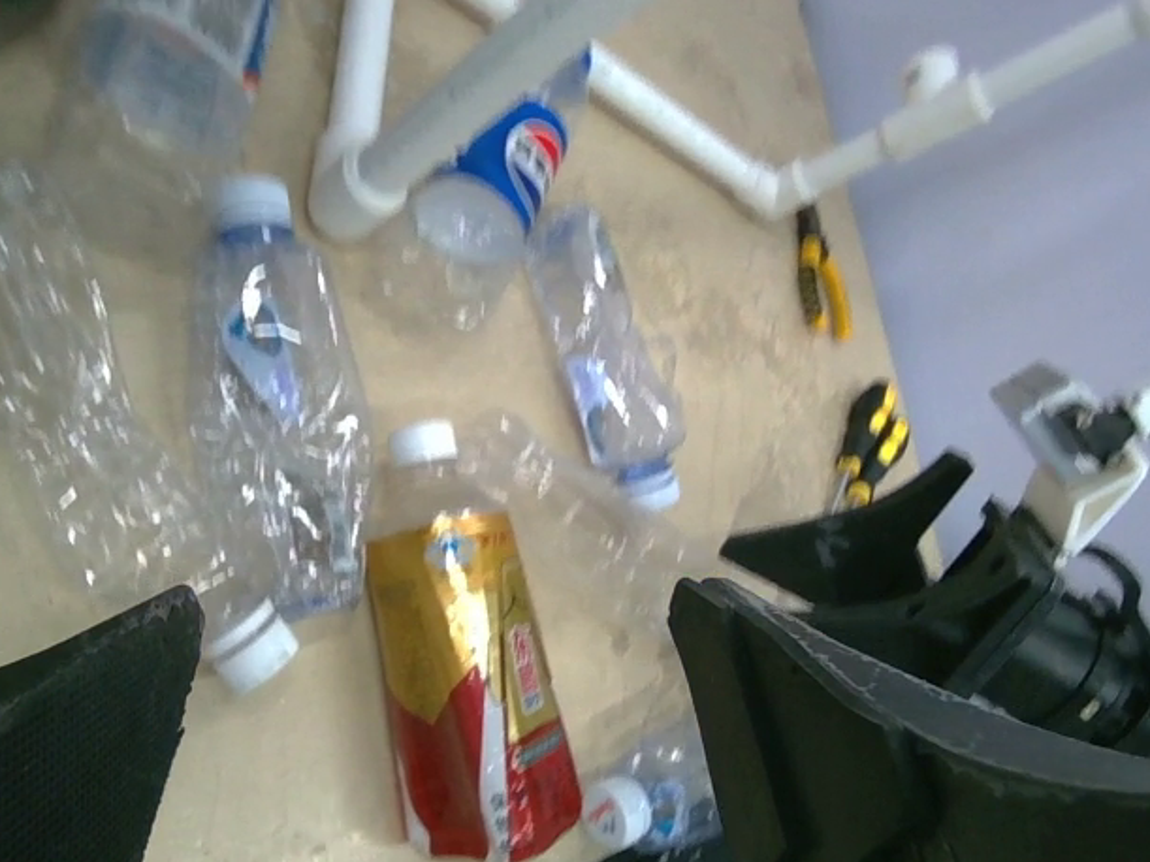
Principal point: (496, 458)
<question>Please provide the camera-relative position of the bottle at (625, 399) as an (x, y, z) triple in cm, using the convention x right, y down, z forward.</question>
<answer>(7.3, -3.3, 45.8)</answer>
